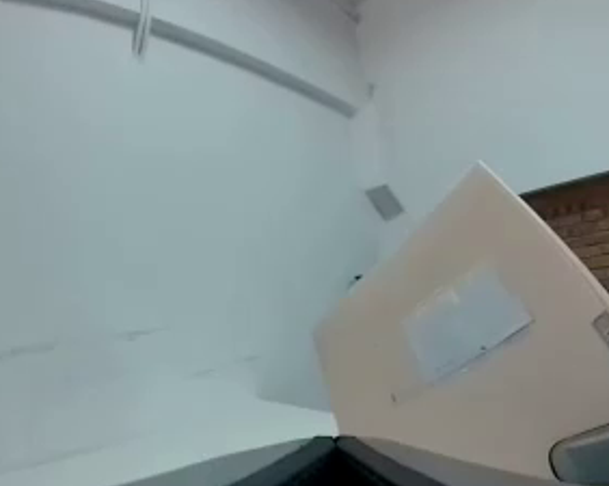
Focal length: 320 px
> Estimate the distance from the camera to the spot at (376,89). (Unit: centimeters)
202.8 centimetres.
> between the spot at (258,104) and the spot at (61,325) which is further from camera
The spot at (258,104).
> how about the spot at (145,456), is it farther than 48 centimetres from the camera
True or false?
True.
> Which is the far one, the spot at (31,301) or the spot at (78,232)?
The spot at (78,232).
> How much is the distance from the spot at (376,89) to the spot at (61,325)? (Unit: centimeters)
208.6 centimetres.
> What's the camera depth reading for the spot at (506,113)? (Unit: centimeters)
149.0 centimetres.
> I'd like to know the distance between the spot at (78,232) and the spot at (145,456). (Unit: centimeters)
64.9 centimetres.
